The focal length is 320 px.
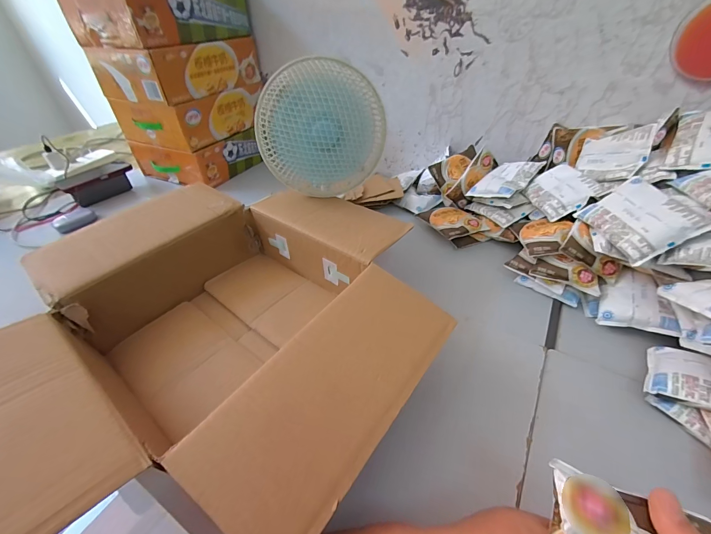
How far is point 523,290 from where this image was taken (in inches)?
21.47

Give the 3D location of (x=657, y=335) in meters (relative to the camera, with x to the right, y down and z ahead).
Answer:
(0.422, 0.095, 0.445)

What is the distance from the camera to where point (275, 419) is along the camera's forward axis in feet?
0.919

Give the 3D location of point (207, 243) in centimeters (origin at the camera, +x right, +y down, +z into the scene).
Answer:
(-24.7, -3.9, 53.2)

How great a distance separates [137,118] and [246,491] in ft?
2.996

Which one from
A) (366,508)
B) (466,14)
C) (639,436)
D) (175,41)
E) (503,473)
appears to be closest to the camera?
(366,508)

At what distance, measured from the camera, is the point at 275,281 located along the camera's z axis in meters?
0.567

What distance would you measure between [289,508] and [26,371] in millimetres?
303

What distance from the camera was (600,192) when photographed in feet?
1.712

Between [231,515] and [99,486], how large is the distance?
104 millimetres

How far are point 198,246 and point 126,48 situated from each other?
1.736 feet

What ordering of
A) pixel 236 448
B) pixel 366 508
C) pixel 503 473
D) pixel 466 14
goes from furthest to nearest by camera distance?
1. pixel 466 14
2. pixel 503 473
3. pixel 366 508
4. pixel 236 448

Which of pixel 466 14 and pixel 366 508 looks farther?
pixel 466 14

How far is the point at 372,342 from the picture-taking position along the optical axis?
34.6cm

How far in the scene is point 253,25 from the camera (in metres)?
0.838

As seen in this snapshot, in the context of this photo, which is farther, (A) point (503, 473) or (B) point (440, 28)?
(B) point (440, 28)

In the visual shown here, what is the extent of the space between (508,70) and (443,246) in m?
0.368

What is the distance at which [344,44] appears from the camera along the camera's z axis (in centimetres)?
74.5

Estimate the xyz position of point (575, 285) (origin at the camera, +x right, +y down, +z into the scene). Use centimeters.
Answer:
(34.2, 2.9, 49.5)

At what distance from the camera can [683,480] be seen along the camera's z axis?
343 mm

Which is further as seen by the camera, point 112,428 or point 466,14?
point 466,14

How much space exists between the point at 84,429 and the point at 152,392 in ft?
0.449

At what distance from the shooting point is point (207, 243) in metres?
0.530
